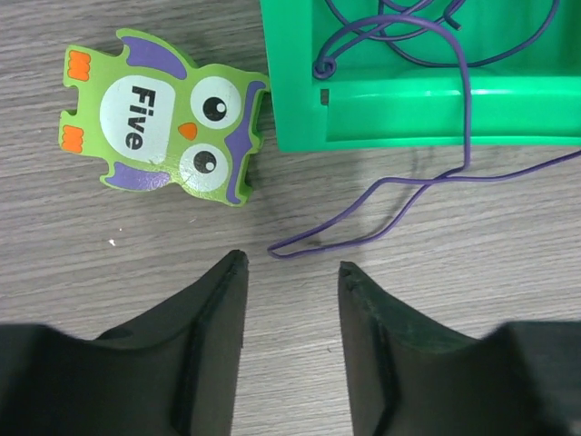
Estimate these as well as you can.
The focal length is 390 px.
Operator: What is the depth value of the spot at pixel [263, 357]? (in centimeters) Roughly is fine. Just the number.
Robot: 18
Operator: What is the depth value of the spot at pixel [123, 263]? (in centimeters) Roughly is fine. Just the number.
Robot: 17
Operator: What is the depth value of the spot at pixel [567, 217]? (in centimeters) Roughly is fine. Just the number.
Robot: 17
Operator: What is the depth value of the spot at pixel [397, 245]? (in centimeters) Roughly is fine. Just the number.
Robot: 17
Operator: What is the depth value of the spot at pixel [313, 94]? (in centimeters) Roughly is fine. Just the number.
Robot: 10
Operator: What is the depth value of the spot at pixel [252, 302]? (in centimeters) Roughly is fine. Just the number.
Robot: 18
